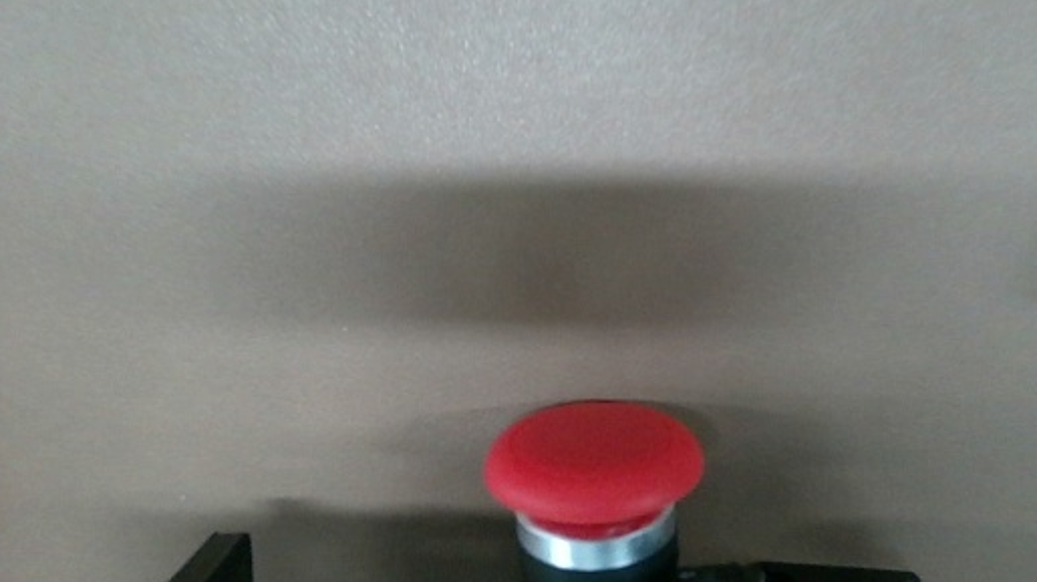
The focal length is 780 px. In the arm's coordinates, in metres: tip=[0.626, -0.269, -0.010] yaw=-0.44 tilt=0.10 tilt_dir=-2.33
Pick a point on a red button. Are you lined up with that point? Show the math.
Red button: pixel (595, 520)
Spot straight below the gripper: (482, 553)
Error right in the picture ≈ 0.022 m
Error up in the picture ≈ 0.026 m
Picture right, in the arm's axes = (cos(yaw), sin(yaw)) = (cos(-0.44), sin(-0.44)) = (0.905, -0.426)
Picture up, in the arm's axes = (-sin(yaw), cos(yaw)) = (0.426, 0.905)
Move = error right * picture right + error up * picture up = 0.022 * (0.905, -0.426) + 0.026 * (0.426, 0.905) = (0.031, 0.014) m
Target = tip + move = (0.626, -0.269) + (0.031, 0.014) = (0.657, -0.255) m
Length of the move = sqrt(0.031^2 + 0.014^2) = 0.034 m
Lined up (within 0.02 m)? 0.034 >= 0.02, so no
